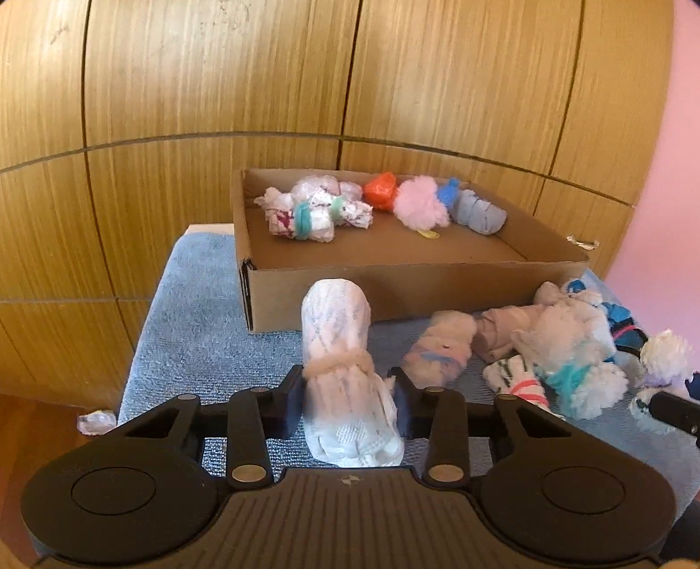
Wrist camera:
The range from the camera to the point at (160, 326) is 194 mm.
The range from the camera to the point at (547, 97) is 366 mm.
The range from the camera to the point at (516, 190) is 452 mm.
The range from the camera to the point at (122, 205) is 350 mm.
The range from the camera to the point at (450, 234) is 360 mm.
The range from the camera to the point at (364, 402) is 117 mm.
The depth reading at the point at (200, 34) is 261 mm.
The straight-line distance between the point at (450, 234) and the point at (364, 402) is 283 mm.
